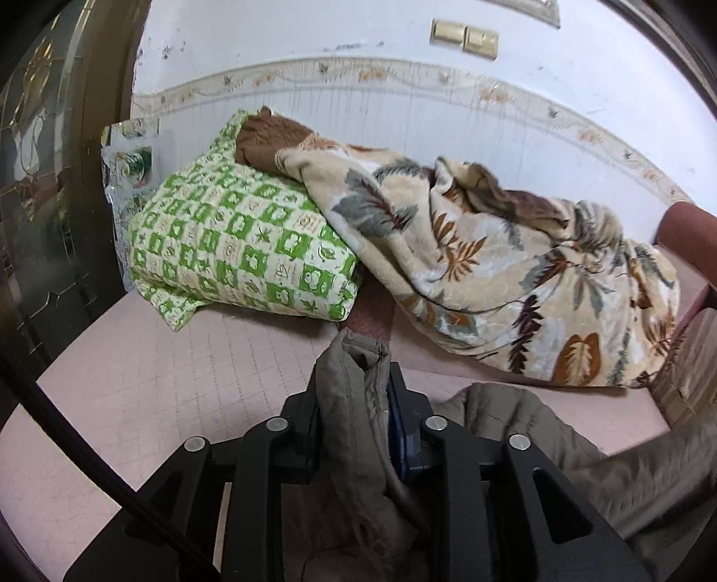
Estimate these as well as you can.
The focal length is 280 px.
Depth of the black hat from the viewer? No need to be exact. I can't spot any black hat.
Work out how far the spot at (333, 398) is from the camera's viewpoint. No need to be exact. The depth is 8 centimetres.
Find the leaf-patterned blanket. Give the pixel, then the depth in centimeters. (493, 251), 44 centimetres
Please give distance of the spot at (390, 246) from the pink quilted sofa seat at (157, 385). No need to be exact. I get 42 centimetres.
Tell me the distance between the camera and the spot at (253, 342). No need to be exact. 45 centimetres, roughly.
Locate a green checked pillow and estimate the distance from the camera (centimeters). (233, 251), 37 centimetres
